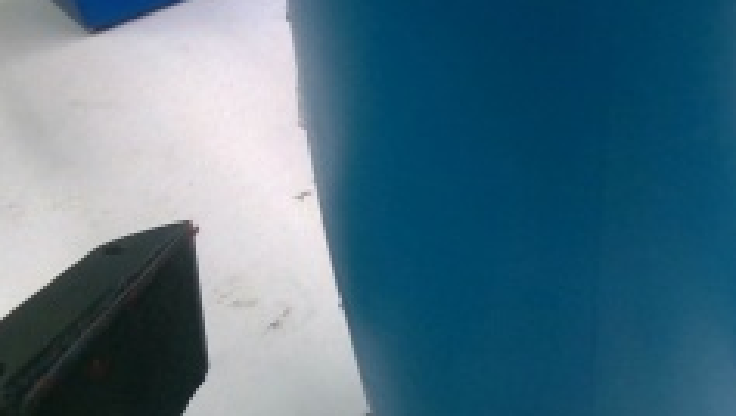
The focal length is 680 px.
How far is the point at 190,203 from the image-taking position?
0.896 ft

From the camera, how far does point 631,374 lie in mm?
66

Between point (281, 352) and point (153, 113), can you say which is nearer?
point (281, 352)

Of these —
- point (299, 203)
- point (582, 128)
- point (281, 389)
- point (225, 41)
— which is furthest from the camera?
point (225, 41)

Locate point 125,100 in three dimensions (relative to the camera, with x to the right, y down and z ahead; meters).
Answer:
(-0.117, -0.052, 0.345)

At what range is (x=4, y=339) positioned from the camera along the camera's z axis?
7.0cm

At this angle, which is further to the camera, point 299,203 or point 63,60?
point 63,60

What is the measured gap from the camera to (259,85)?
0.334 metres

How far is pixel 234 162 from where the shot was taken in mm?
288

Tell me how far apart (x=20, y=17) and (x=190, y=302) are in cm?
42.9

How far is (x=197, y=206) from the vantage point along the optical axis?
0.270m

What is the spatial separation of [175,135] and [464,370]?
263 millimetres

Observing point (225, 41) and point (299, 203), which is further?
point (225, 41)

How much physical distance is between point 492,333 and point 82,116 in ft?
1.045

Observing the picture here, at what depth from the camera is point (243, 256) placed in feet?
0.797

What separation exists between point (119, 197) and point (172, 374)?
0.208 metres

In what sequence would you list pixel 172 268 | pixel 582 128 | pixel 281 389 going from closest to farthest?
pixel 582 128
pixel 172 268
pixel 281 389

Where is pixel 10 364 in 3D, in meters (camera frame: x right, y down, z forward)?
(-0.032, 0.014, 0.065)

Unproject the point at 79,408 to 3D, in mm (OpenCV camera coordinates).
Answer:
(-28, 20, 69)

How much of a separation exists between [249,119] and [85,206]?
0.251 ft

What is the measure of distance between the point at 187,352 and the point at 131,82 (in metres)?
0.291

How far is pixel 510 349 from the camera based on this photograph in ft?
0.217

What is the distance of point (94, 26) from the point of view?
41.0cm
